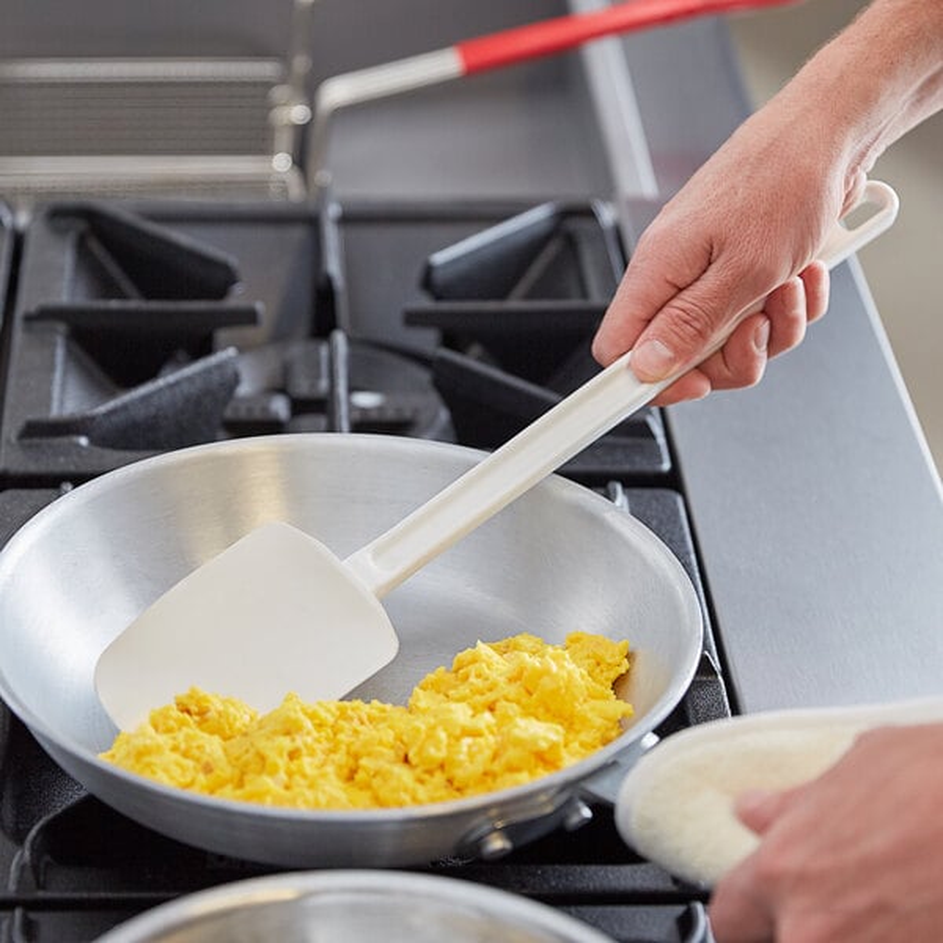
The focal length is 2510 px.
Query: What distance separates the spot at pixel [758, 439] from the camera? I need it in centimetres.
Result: Roughly 122.4 centimetres
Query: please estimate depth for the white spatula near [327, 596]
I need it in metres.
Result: Roughly 1.032 metres
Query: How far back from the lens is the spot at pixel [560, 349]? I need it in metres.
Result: Roughly 1.289 metres
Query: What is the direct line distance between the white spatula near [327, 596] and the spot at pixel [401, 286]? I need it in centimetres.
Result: Roughly 37.5 centimetres
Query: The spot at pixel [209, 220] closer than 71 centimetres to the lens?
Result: No
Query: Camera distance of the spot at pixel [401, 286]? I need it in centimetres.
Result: Roughly 137.4 centimetres
